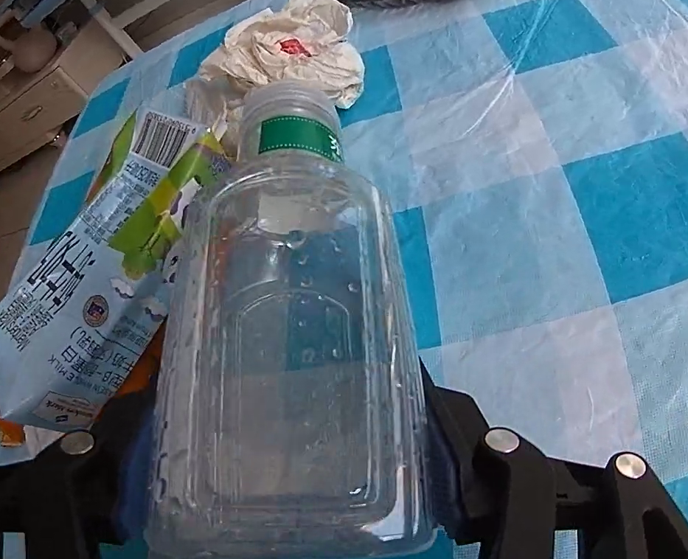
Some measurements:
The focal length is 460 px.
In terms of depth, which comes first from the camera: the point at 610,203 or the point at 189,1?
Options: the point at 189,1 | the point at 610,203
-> the point at 610,203
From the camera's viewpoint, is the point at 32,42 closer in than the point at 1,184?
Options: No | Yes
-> Yes
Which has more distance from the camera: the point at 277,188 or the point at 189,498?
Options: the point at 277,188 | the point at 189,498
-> the point at 277,188
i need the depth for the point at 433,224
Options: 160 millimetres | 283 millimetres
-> 160 millimetres
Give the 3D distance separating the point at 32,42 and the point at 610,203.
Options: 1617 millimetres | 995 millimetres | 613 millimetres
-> 1617 millimetres
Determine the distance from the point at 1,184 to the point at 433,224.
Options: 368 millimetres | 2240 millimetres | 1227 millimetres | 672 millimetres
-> 2240 millimetres
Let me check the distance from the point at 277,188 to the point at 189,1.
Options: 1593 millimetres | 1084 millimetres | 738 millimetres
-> 1593 millimetres
